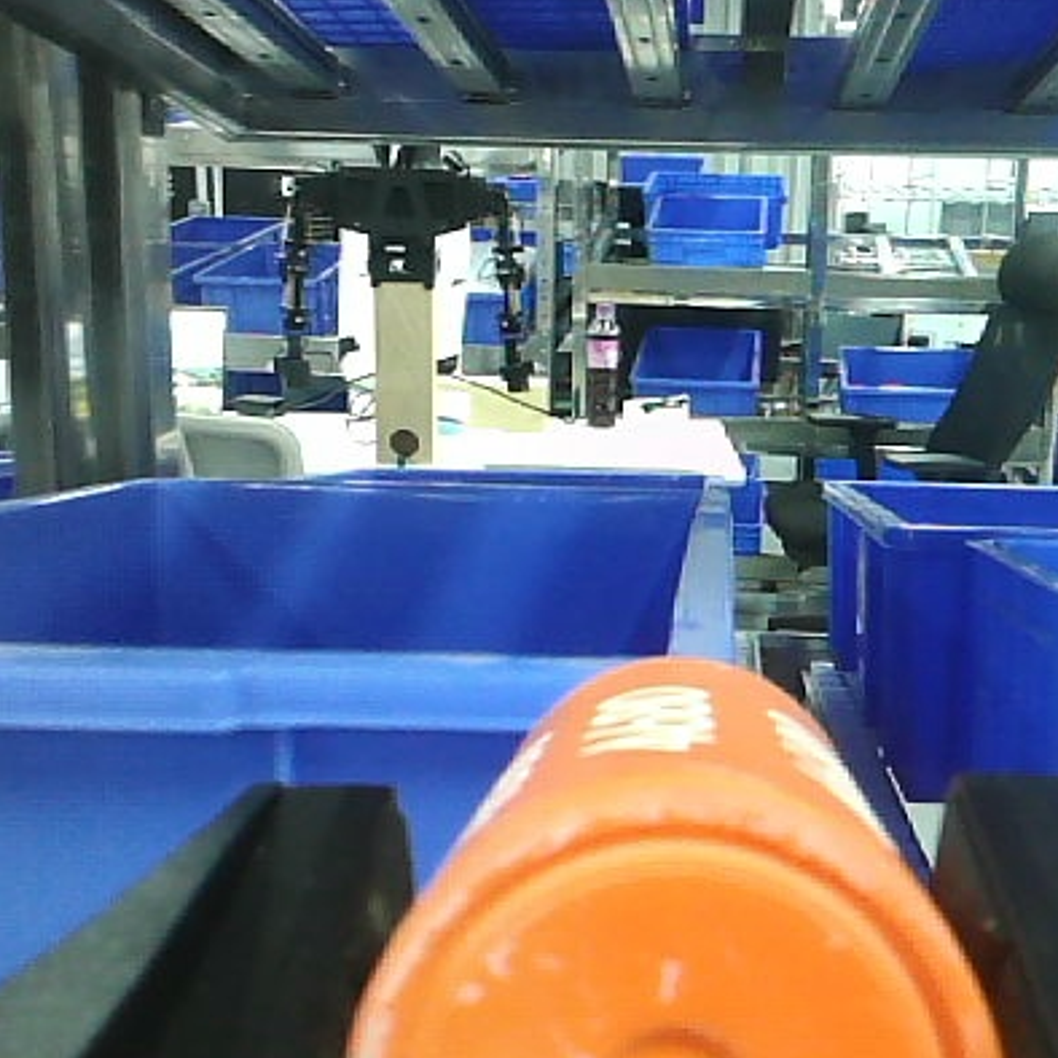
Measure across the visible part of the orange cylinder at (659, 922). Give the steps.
Actual span ≈ 3.6 cm
Edges: (404, 922), (946, 922)
Apparent span = 946 - 404 = 542 px
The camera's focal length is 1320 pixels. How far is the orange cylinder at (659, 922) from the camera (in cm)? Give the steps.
Depth = focal length · actual span / apparent span = 1320 · 3.6 / 542 = 8.8 cm
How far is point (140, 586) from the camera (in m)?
0.739
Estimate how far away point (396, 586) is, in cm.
75.7
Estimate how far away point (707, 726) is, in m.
0.125
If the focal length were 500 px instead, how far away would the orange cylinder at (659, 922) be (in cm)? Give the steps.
Depth = focal length · actual span / apparent span = 500 · 3.6 / 542 = 3.3 cm
